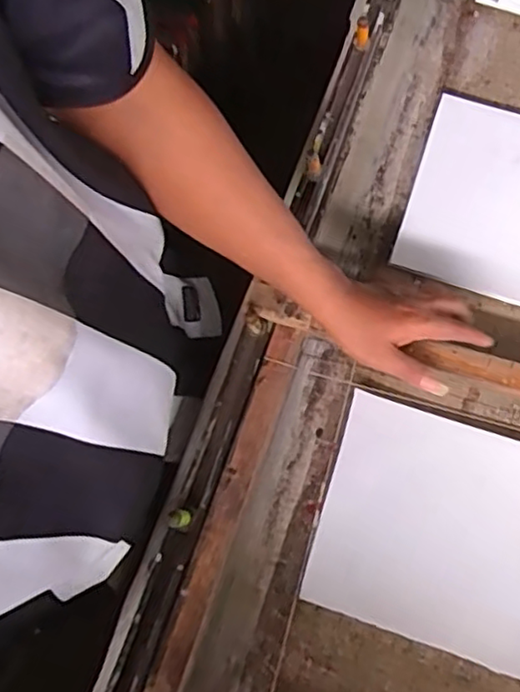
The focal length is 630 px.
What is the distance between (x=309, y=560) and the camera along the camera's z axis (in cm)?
61.4

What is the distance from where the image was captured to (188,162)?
0.477 m

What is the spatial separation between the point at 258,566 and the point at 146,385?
0.791 ft

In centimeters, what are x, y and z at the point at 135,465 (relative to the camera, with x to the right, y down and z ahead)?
(-8.2, 8.1, 49.2)

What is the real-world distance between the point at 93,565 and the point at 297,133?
4.048 feet

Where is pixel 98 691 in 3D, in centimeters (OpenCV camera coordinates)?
(-12.5, 28.4, 60.9)

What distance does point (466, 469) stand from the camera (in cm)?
60.9

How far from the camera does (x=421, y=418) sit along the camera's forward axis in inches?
24.77

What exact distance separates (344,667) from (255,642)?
82mm

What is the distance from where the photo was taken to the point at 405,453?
62.8 centimetres

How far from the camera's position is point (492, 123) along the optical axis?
68.5cm

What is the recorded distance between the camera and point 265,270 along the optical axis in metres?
0.549

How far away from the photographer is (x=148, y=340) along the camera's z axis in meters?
0.501

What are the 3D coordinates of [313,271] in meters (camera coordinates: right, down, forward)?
(0.050, -0.068, 0.540)

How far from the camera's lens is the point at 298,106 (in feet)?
4.920

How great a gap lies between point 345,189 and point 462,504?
1.190 ft
